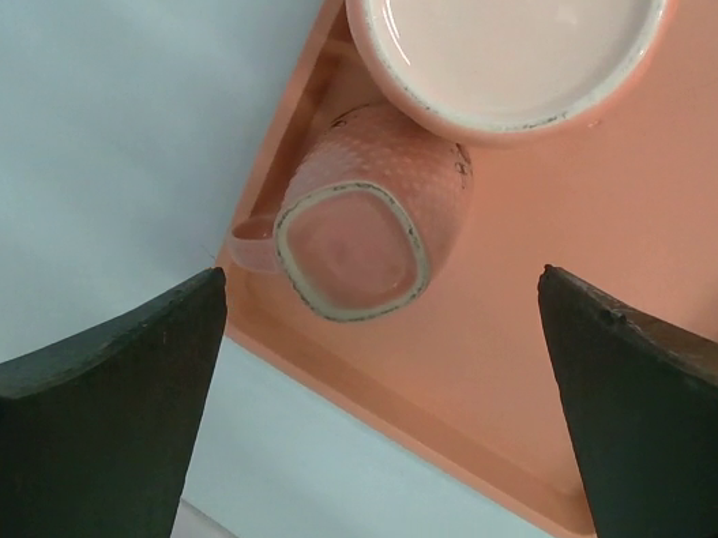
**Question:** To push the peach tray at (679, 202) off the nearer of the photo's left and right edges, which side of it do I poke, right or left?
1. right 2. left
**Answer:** 2

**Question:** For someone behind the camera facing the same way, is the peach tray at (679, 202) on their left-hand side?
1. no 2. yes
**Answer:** 1

